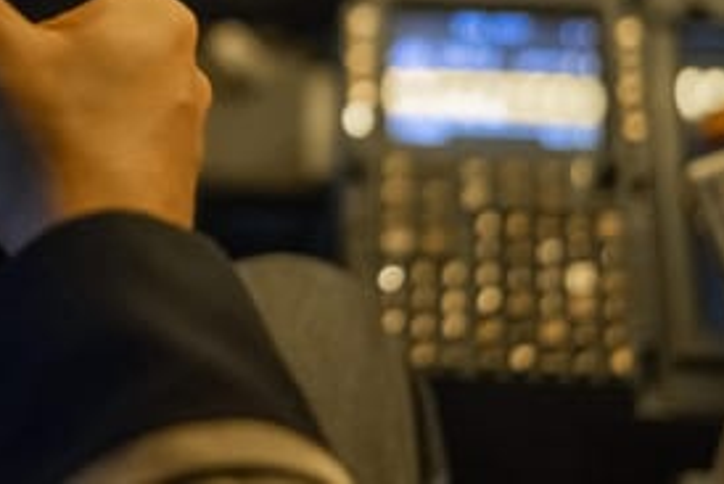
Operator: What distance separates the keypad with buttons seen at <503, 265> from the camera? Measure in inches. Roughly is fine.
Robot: Approximately 58 inches.
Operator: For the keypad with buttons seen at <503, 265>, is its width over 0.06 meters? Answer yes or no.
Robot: Yes.
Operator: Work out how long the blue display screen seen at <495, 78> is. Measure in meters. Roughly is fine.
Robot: Approximately 0.11 meters.
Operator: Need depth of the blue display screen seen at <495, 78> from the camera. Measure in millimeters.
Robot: Approximately 1543 millimeters.
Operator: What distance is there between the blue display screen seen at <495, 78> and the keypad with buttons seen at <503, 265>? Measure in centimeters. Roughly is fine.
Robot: Approximately 12 centimeters.
